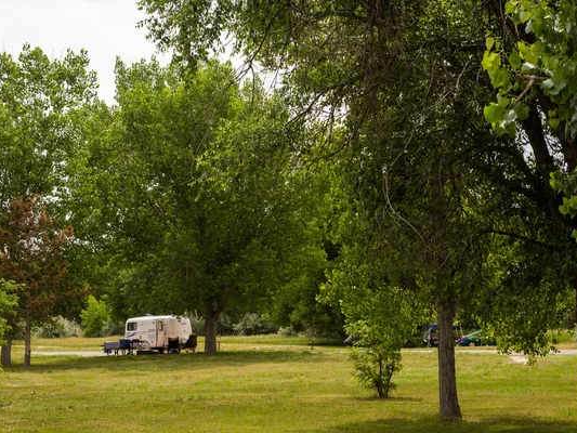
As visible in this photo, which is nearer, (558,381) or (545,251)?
(545,251)

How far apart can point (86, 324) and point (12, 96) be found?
4073 cm

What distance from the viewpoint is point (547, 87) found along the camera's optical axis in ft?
13.4

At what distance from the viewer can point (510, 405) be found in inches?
758

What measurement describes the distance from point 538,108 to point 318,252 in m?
31.5

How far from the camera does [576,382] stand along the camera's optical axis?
81.3 feet

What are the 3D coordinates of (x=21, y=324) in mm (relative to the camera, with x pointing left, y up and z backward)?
(13128, -5288, -39550)

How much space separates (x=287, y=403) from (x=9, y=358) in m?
21.8

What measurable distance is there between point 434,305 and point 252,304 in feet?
93.2

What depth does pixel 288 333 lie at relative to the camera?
7056 cm

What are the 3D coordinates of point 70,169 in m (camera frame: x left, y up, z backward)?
(10.48, 2.27, -38.81)

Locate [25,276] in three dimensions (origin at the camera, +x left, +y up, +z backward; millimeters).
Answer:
(11325, -2587, -34681)

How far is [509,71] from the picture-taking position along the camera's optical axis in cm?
434

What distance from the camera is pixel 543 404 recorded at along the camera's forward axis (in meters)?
19.3

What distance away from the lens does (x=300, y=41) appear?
1053 cm

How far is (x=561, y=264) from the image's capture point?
10.3 metres

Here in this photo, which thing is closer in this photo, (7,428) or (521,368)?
(7,428)

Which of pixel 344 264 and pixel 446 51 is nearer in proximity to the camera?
pixel 446 51

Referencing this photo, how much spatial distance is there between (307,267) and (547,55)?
39919 mm

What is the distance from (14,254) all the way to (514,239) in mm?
27827

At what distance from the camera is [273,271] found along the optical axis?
131 feet

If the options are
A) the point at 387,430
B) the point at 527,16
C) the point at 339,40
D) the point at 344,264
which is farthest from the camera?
the point at 344,264

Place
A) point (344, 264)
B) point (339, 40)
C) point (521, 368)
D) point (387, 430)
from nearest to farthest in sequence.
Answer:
point (339, 40) < point (387, 430) < point (344, 264) < point (521, 368)
